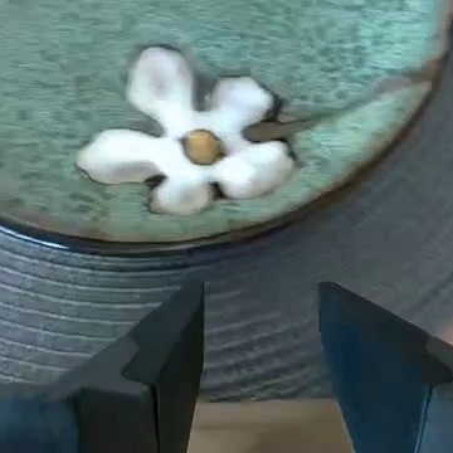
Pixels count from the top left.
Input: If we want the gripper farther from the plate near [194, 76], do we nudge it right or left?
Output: Right.
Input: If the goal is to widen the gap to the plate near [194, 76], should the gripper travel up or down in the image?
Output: Down.
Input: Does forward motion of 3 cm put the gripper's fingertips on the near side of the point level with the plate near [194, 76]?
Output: Yep.
